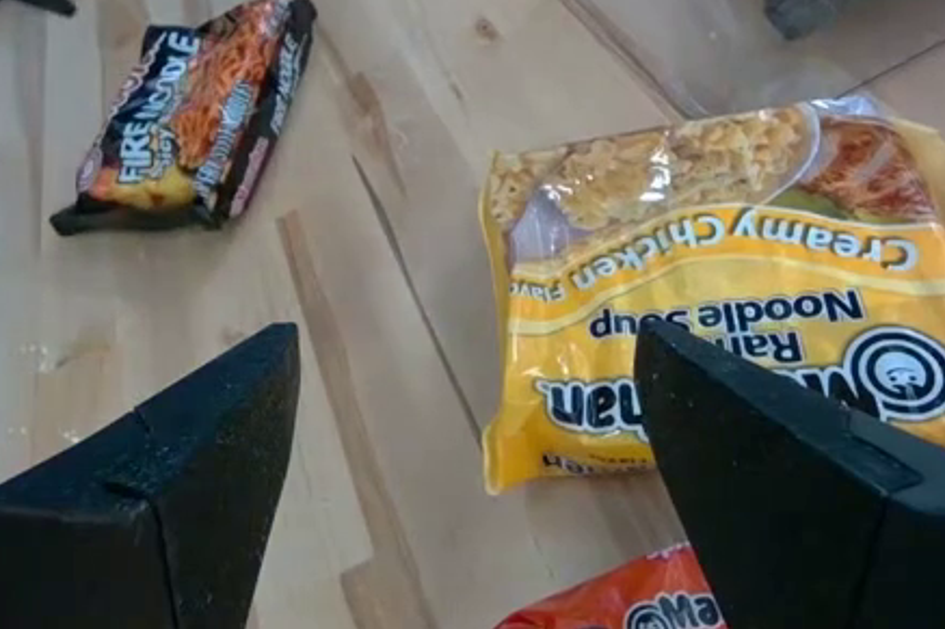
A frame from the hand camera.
- the yellow Creamy Chicken packet lateral offset from the fingertips: right by 8.1 cm
- the yellow Creamy Chicken packet along-axis offset from the fingertips: 7.5 cm
